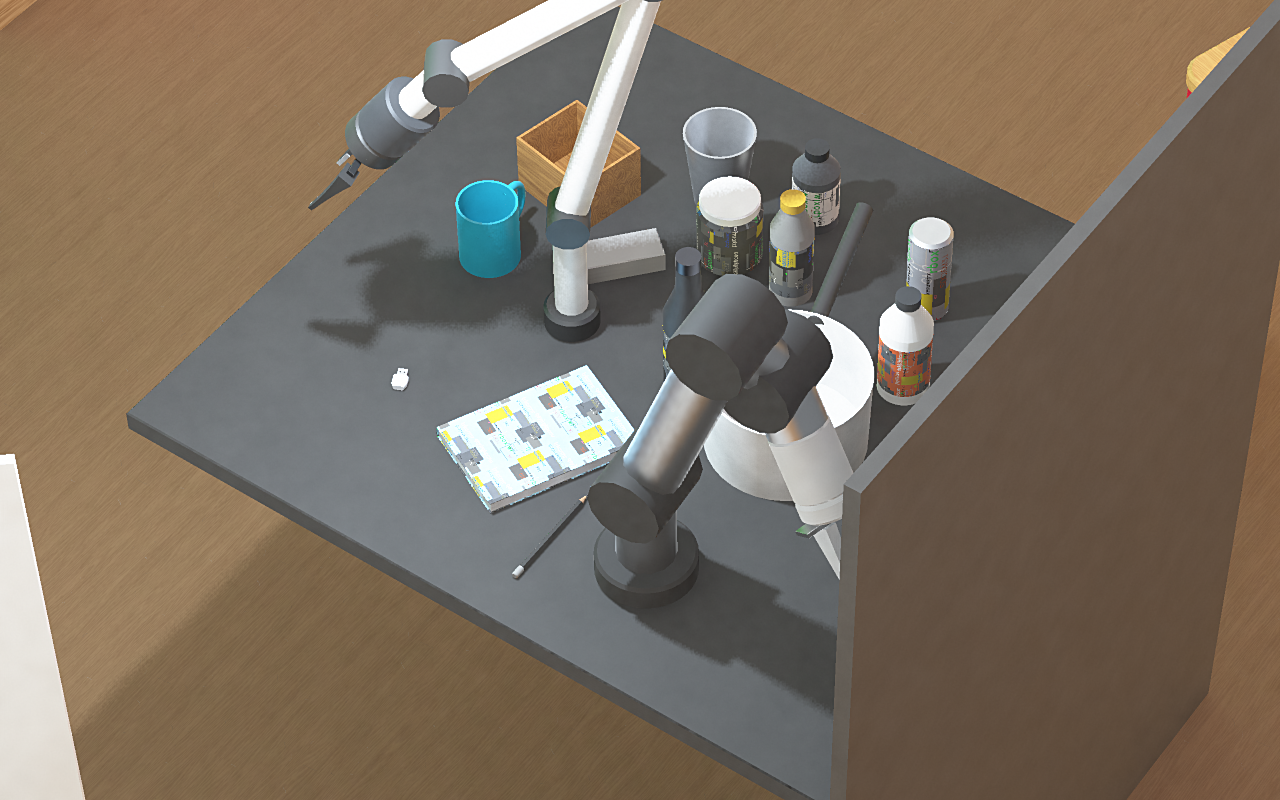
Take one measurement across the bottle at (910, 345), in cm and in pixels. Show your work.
Physical size ~ 6.1 cm
Endpoints: (879, 344), (931, 347)
Size in the image = sqrt((931 - 879)**2 + (347 - 344)**2) = 52 px
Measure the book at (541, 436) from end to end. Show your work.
Physical size ~ 20.3 cm
Endpoints: (461, 471), (615, 406)
Size in the image = sqrt((615 - 461)**2 + (471 - 406)**2) = 167 px
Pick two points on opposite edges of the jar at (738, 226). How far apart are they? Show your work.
Physical size ~ 8.0 cm
Endpoints: (696, 226), (762, 226)
Size in the image = 762 - 696 = 66 px
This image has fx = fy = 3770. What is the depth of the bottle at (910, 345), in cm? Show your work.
Distance from the camera = focal length * physical size / size in the image = 3770 * 6.1 / 52 = 442.2 cm
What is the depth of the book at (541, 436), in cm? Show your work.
Distance from the camera = focal length * physical size / size in the image = 3770 * 20.3 / 167 = 458.3 cm
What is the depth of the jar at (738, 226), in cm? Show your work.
Distance from the camera = focal length * physical size / size in the image = 3770 * 8.0 / 66 = 457.0 cm
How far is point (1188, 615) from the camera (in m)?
4.87
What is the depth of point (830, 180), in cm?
459.6
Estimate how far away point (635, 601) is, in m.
4.25
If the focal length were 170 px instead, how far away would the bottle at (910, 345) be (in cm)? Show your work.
Distance from the camera = focal length * physical size / size in the image = 170 * 6.1 / 52 = 19.9 cm
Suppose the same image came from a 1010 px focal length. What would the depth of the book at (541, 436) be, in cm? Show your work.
Distance from the camera = focal length * physical size / size in the image = 1010 * 20.3 / 167 = 122.8 cm
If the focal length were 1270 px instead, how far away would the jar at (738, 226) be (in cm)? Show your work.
Distance from the camera = focal length * physical size / size in the image = 1270 * 8.0 / 66 = 153.9 cm
